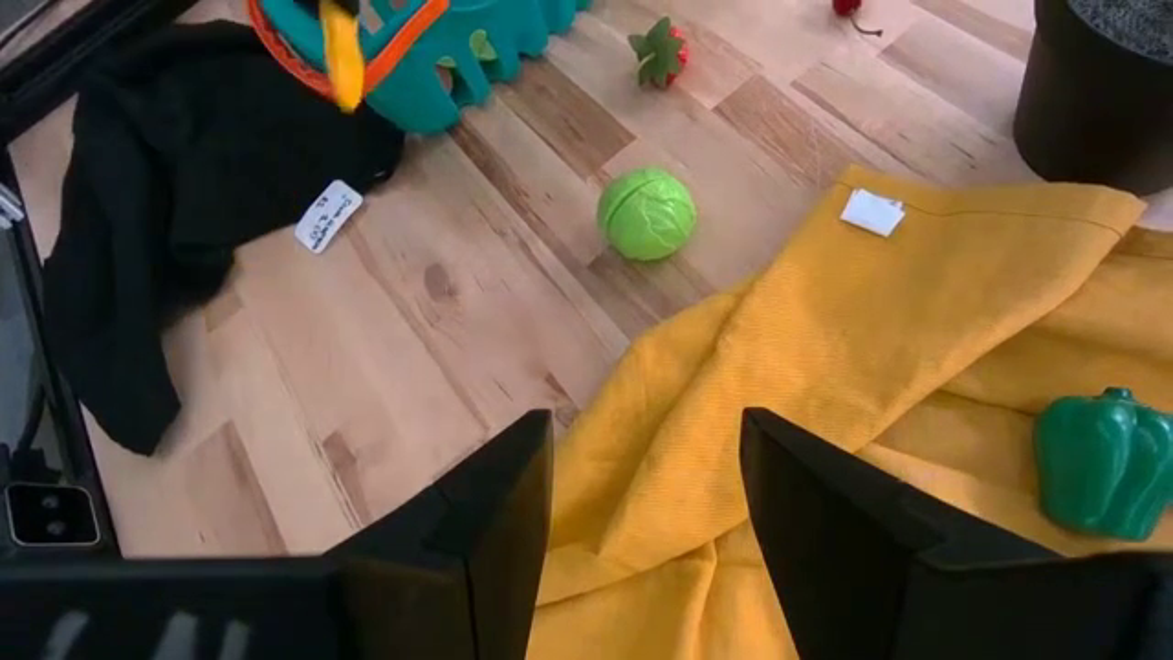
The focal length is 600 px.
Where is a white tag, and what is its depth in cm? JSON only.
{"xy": [330, 217], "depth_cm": 40.8}
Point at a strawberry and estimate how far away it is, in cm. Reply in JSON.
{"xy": [655, 52], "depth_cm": 36.0}
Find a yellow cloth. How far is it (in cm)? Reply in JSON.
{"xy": [880, 349], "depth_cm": 26.9}
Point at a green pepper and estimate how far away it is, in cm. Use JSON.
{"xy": [1109, 464], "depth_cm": 21.7}
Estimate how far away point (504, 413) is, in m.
0.326
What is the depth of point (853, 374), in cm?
26.9
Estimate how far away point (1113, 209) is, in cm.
24.3
